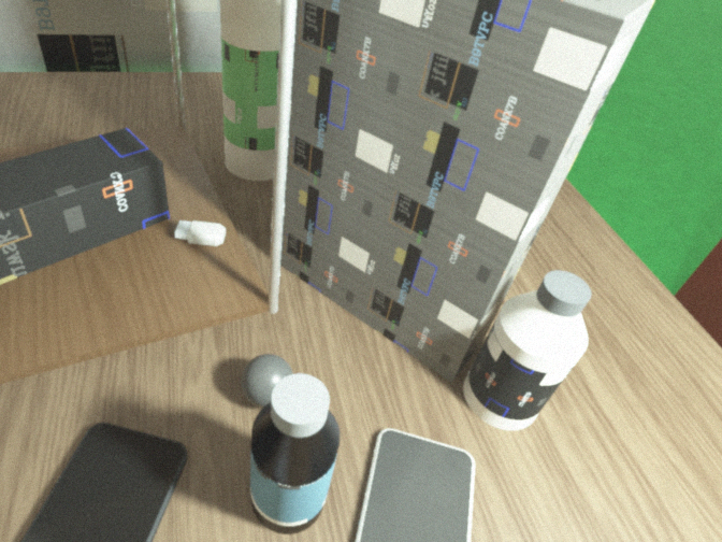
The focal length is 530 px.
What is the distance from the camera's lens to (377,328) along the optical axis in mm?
469

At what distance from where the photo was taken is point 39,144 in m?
0.581

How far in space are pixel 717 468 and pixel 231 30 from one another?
1.807 ft

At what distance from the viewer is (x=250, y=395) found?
37.9 cm

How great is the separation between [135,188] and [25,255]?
109mm

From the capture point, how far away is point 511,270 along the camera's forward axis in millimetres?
382

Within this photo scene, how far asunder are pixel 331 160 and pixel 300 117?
0.040 metres

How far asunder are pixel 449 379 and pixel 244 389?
0.556 ft

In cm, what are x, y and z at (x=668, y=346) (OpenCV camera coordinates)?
(28.3, 7.0, 51.5)

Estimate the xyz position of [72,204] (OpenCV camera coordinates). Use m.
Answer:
(-0.247, -0.057, 0.437)

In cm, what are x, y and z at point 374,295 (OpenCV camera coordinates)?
(1.1, 2.0, 44.8)

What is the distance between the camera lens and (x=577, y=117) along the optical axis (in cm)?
28.1

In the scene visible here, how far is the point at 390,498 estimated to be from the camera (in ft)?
1.178

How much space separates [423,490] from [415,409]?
0.226 ft

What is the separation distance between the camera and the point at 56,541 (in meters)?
0.305

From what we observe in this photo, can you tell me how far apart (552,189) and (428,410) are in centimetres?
19.2

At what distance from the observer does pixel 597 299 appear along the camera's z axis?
54.7cm

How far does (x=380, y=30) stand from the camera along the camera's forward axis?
1.053 feet
